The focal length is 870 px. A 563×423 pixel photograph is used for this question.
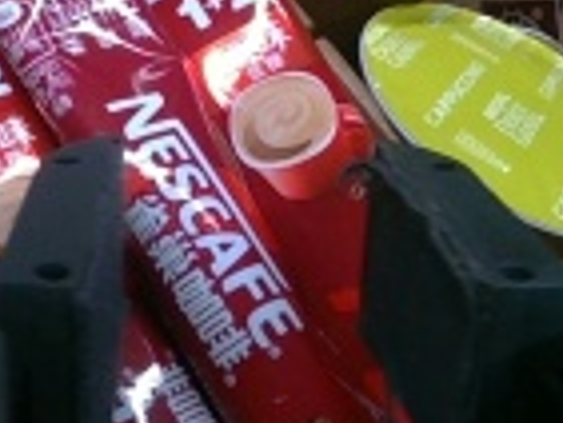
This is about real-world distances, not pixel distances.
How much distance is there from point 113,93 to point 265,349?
40 mm

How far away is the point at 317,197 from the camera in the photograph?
119 mm

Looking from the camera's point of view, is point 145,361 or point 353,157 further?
point 353,157

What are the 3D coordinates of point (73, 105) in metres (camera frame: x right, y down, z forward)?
(-0.027, -0.014, 0.112)

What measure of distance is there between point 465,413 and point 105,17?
0.247ft

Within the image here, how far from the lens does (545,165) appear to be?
132 millimetres

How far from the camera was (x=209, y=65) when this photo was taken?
0.415 ft

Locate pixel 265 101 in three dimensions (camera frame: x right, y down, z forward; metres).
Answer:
(-0.003, -0.016, 0.124)

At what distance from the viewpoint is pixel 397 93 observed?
0.131 meters

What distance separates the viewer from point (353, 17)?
0.475 ft

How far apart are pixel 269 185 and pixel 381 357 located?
1.24 inches

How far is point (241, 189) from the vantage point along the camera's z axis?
0.113m

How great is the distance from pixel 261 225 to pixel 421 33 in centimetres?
5.1

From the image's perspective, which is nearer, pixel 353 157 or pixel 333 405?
pixel 333 405

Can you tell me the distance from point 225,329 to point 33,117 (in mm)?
40

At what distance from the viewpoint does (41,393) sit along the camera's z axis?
70 mm

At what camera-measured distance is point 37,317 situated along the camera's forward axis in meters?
0.068

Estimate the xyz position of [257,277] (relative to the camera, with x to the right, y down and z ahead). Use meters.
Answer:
(-0.003, 0.008, 0.103)

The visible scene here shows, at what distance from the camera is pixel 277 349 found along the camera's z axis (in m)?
0.100
